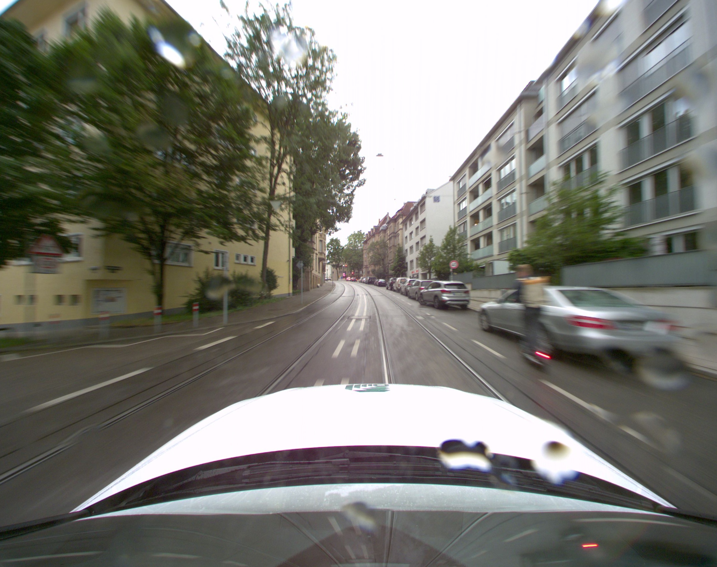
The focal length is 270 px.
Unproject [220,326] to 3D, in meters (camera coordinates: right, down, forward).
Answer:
(-5.66, 1.74, 10.62)

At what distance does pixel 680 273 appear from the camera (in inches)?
274

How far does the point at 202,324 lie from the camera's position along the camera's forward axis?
36.5 ft

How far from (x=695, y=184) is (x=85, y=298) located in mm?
26302

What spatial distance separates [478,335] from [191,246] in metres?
17.0

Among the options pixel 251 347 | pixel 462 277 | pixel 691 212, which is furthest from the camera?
pixel 462 277

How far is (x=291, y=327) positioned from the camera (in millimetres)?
9207

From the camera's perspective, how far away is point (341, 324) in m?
9.74

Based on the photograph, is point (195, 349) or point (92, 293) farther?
point (92, 293)

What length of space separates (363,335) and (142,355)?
5.28m

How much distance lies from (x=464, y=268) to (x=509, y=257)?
1196cm

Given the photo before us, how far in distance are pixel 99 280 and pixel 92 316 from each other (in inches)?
67.9

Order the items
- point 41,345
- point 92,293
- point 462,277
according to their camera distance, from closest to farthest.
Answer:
point 41,345, point 92,293, point 462,277

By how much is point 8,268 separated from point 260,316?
31.2ft

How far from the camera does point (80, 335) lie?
10420 millimetres

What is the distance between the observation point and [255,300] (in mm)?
18896

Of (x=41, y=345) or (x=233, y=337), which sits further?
(x=41, y=345)

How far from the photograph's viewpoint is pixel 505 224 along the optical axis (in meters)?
23.7

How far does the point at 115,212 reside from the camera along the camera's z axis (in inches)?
442

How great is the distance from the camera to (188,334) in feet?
29.2

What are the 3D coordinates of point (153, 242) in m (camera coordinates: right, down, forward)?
(-11.41, -2.08, 14.55)

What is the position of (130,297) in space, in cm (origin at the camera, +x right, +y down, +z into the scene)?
(-1178, 79, 1359)

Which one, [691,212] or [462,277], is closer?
[691,212]
